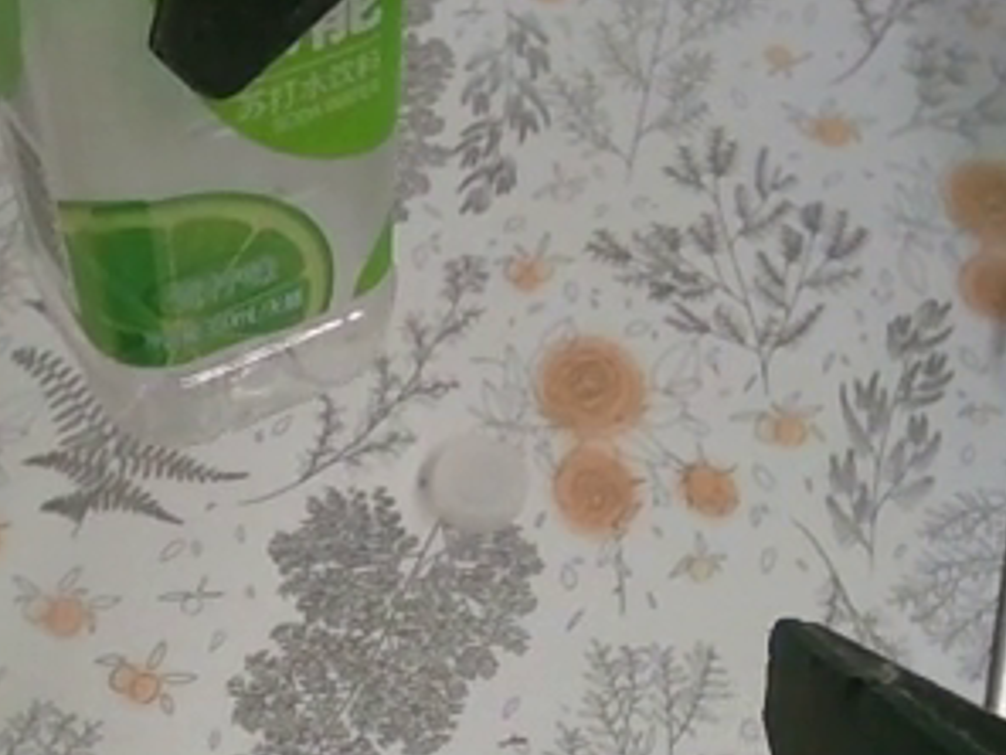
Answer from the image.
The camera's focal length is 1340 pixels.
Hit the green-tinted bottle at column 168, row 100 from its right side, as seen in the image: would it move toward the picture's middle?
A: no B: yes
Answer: A
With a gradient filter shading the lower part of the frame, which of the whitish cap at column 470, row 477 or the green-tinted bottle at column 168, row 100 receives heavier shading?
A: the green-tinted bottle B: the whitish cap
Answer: B
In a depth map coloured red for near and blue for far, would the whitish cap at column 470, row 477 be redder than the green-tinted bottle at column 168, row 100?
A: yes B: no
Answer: B
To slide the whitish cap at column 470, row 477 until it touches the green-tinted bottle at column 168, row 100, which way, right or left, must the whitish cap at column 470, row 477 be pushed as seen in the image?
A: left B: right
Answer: A
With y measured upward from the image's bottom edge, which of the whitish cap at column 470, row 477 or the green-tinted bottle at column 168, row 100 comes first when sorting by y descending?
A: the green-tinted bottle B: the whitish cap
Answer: A
